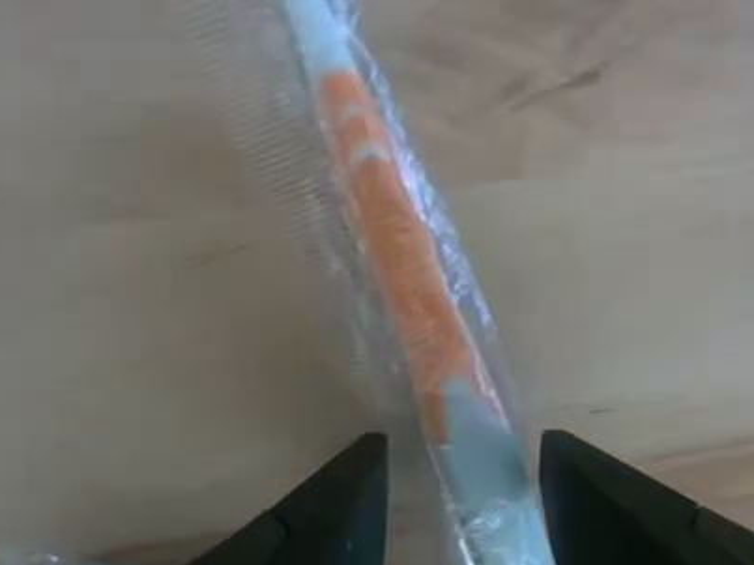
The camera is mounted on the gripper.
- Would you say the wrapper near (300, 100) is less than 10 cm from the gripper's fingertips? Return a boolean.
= true
